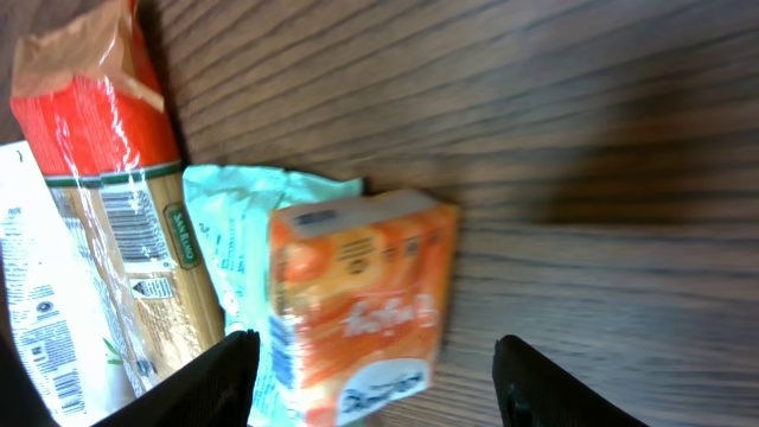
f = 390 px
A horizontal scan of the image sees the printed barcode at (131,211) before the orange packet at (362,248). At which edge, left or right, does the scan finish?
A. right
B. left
A. right
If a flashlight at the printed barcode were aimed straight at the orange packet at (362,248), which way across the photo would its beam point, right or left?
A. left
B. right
B. right
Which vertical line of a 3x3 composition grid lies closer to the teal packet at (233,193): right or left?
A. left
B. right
A. left
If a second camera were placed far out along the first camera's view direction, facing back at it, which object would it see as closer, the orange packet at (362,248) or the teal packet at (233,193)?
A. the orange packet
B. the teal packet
B. the teal packet
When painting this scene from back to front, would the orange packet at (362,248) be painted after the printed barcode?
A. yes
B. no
A. yes
